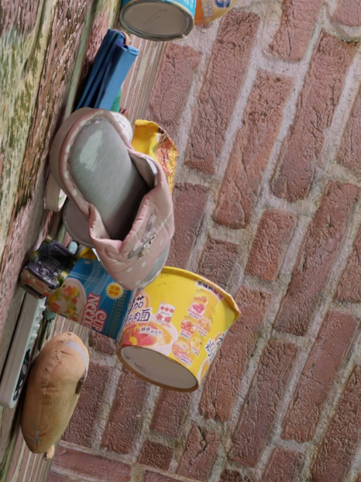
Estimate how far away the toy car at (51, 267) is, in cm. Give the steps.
Edge pixels: (62, 244), (31, 291)
Real size across the line of sight: about 5.6 cm
Size in pixels = sqrt((62 - 31)^2 + (291 - 244)^2) = 56 px
Focal length: about 710 px
Distance = focal length * real size / size in pixels = 710 * 5.6 / 56 = 71.0 cm
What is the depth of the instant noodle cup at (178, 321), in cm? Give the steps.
Edge pixels: (204, 277), (146, 380)
Real size across the line of sight: about 14.8 cm
Size in pixels = sqrt((204 - 146)^2 + (380 - 277)^2) = 118 px
Distance = focal length * real size / size in pixels = 710 * 14.8 / 118 = 89.1 cm
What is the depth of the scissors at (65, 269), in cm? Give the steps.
Edge pixels: (77, 248), (44, 337)
Real size across the line of sight: about 13.1 cm
Size in pixels = sqrt((77 - 44)^2 + (337 - 248)^2) = 95 px
Distance = focal length * real size / size in pixels = 710 * 13.1 / 95 = 97.9 cm
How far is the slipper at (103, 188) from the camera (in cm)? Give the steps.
Edge pixels: (61, 126), (163, 265)
Real size across the line of sight: about 17.8 cm
Size in pixels = sqrt((163 - 61)^2 + (265 - 126)^2) = 172 px
Distance = focal length * real size / size in pixels = 710 * 17.8 / 172 = 73.5 cm
